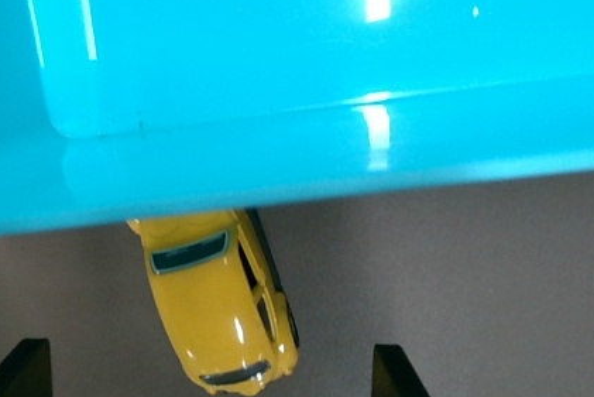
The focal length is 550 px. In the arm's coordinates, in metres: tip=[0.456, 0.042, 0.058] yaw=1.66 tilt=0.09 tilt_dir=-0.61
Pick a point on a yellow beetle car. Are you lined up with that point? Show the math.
Yellow beetle car: at (219, 295)
Where the gripper would land: (224, 323)
Offset right in the image ~ -0.001 m
Offset up in the image ~ 0.010 m
Image right, in the arm's axes = (cos(yaw), sin(yaw)) = (cos(1.66), sin(1.66)) = (-0.089, 0.996)
Image up, in the arm's axes = (-sin(yaw), cos(yaw)) = (-0.996, -0.089)
Move = offset right * image right + offset up * image up = -0.001 * (-0.089, 0.996) + 0.010 * (-0.996, -0.089) = (-0.010, -0.002) m
Target = tip + move = (0.456, 0.042) + (-0.010, -0.002) = (0.446, 0.040) m
Length of the move = sqrt((-0.010)**2 + (-0.002)**2) = 0.010 m
Lined up (within 0.02 m)? 0.010 < 0.02, so yes
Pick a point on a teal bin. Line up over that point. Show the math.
Teal bin: at (62, 23)
Where the gripper would land: (224, 323)
Offset right in the image ~ -0.063 m
Offset up in the image ~ 0.110 m
Image right, in the arm's axes = (cos(yaw), sin(yaw)) = (cos(1.66), sin(1.66)) = (-0.089, 0.996)
Image up, in the arm's axes = (-sin(yaw), cos(yaw)) = (-0.996, -0.089)
Move = offset right * image right + offset up * image up = -0.063 * (-0.089, 0.996) + 0.110 * (-0.996, -0.089) = (-0.104, -0.073) m
Target = tip + move = (0.456, 0.042) + (-0.104, -0.073) = (0.352, -0.031) m
Length of the move = sqrt((-0.104)**2 + (-0.073)**2) = 0.127 m
Already lined up (within 0.02 m)? 0.127 >= 0.02, so no
